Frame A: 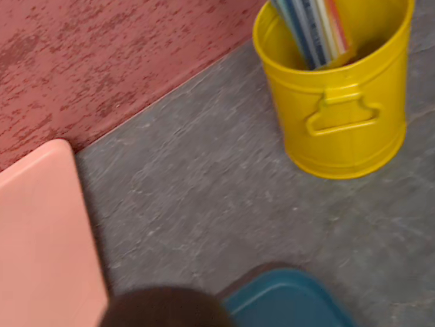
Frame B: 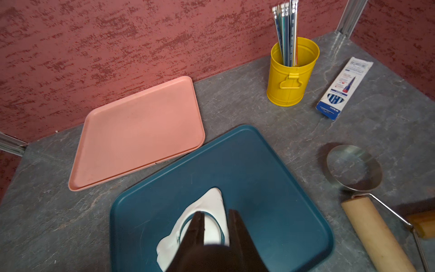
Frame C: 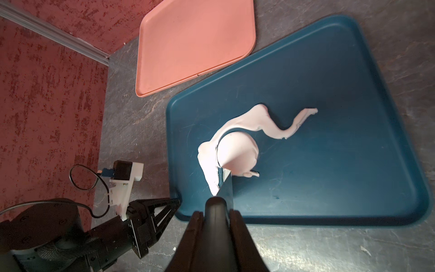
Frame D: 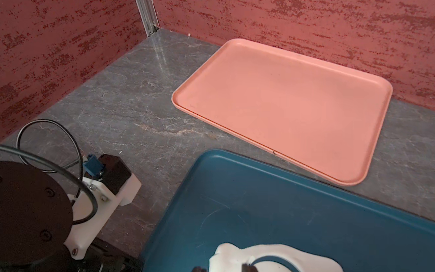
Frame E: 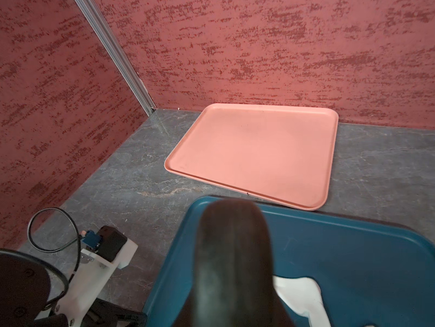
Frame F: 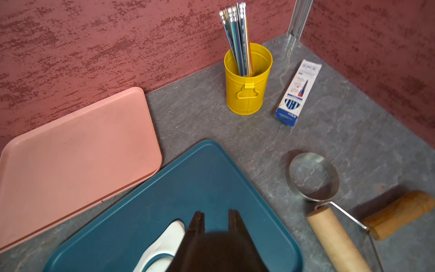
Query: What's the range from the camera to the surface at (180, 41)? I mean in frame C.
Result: approximately 0.410 meters
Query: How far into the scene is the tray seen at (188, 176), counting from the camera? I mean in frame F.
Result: approximately 0.318 meters
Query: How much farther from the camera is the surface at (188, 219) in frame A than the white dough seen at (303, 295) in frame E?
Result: 0.116 meters
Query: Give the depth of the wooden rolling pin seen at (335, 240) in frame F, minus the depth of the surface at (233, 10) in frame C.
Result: -0.113 meters
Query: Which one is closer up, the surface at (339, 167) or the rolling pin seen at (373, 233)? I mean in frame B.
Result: the rolling pin seen at (373, 233)
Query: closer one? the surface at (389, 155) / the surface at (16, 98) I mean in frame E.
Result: the surface at (389, 155)
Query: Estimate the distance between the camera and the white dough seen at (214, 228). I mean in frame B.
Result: approximately 0.283 meters
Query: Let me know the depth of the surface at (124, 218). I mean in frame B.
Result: approximately 0.334 meters
